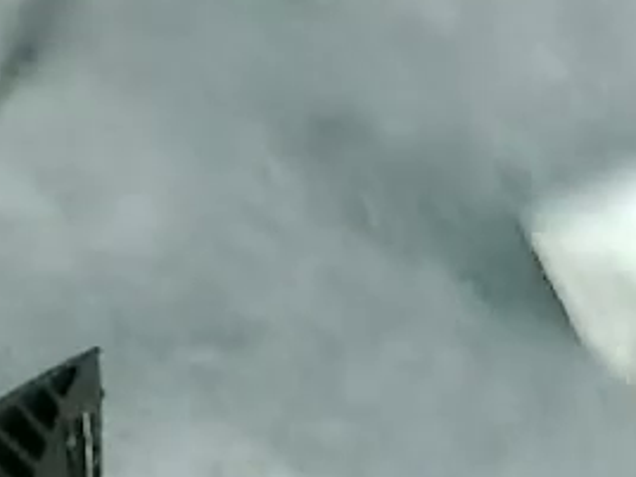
Depth reading at the point at <257, 304>? In cm, please.
22.3 centimeters
So how far is the point at <551, 278> from the point at <236, 205>? In cm, please.
6.4 centimeters
Is the point at <126, 335> less than 40 centimeters away from where the picture was taken?
yes
What is the distance between the camera and the point at <112, 338>? In cm, please.
22.5 centimeters
Quick check: how far is the point at <487, 233> from the point at <257, 304>? In cm, please.
4.8 centimeters
Distance from camera to the point at <236, 205>: does it exceed 10 centimeters?
yes
How much distance separates the camera from the point at <551, 278>? In cm, please.
22.2 centimeters
I'd like the distance from the camera to the point at <487, 233>. In cm, please.
22.1 centimeters
